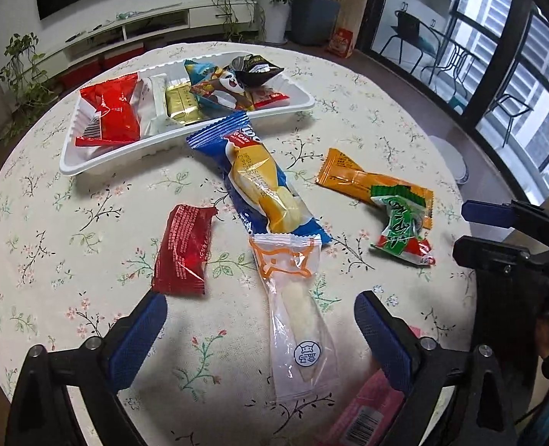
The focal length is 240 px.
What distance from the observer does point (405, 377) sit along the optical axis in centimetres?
5.8

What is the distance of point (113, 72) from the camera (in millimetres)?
325

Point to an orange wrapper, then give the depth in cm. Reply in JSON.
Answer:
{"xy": [348, 176], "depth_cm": 21.2}

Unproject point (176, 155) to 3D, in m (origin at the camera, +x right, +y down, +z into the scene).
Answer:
(-0.096, -0.067, 0.213)

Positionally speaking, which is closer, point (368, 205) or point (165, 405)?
point (165, 405)

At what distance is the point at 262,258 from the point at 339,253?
6.4cm

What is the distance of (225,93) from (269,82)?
0.308ft

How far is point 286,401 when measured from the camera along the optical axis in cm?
12.2

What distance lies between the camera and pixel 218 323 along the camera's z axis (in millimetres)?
144

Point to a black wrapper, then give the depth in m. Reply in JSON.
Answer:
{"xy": [255, 70], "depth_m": 0.228}

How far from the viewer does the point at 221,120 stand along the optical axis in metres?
0.20

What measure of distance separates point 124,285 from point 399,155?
1.044 ft

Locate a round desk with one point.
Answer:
(37, 218)

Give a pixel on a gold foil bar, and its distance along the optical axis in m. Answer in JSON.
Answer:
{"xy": [180, 103], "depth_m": 0.226}

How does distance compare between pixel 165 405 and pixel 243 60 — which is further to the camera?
pixel 243 60

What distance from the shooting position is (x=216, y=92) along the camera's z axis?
0.22m

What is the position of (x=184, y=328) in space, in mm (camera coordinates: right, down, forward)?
(-60, 71, 140)

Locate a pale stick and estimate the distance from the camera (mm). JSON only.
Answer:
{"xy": [298, 318], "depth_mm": 145}

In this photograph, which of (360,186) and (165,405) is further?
(360,186)

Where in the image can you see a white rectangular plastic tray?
[87, 160]

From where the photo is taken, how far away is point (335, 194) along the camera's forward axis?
213 mm

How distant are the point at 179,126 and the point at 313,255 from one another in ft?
0.58

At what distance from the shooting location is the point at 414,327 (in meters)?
0.15
